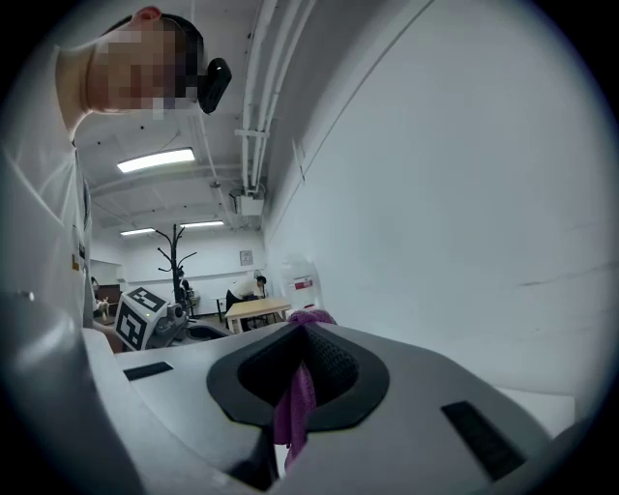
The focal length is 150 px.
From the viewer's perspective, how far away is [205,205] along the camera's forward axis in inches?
136.73

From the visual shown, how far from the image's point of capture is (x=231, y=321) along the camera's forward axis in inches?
66.74

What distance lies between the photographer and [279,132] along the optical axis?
2052 mm

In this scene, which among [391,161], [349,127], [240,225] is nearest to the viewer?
[391,161]

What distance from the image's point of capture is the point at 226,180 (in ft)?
8.897

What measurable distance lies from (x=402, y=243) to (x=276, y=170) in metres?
2.442

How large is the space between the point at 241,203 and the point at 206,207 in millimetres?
1543

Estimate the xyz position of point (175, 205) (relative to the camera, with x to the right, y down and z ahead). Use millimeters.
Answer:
(-3560, -1122, 3061)

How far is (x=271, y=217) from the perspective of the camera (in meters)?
3.136

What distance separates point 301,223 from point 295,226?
0.192m

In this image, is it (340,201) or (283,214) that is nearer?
(340,201)

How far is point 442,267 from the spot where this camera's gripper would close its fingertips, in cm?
54.2

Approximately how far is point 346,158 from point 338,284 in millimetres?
842

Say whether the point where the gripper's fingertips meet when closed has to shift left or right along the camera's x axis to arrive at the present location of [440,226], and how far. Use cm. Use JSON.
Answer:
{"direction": "right", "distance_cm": 45.1}

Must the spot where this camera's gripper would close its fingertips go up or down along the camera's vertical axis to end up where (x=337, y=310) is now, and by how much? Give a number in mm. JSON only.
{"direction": "down", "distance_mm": 428}

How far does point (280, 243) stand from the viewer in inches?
102.48

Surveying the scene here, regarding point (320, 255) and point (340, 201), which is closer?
point (340, 201)

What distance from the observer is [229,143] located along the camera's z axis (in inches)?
84.22

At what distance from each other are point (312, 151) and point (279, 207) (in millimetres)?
1373

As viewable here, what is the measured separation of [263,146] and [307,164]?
73.6 cm

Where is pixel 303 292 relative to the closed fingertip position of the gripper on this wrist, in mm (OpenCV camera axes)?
(-35, 346, 1145)

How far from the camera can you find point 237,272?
4.549 meters

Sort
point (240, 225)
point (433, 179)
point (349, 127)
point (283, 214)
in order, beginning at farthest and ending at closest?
point (240, 225)
point (283, 214)
point (349, 127)
point (433, 179)

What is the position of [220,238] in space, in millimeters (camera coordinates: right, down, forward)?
(-2918, -292, 4430)

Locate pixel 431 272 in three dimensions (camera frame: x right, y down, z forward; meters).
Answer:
(0.441, 0.089, 0.427)

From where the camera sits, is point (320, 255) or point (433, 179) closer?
point (433, 179)

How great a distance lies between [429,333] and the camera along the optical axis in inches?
16.26
